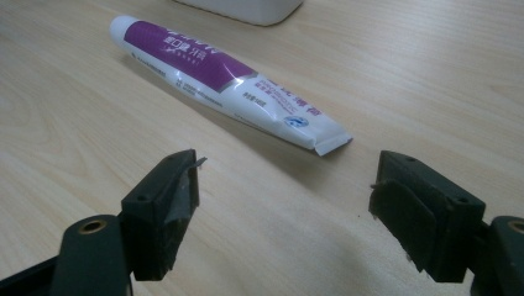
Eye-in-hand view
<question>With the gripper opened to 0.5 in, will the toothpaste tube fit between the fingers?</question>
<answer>nope</answer>
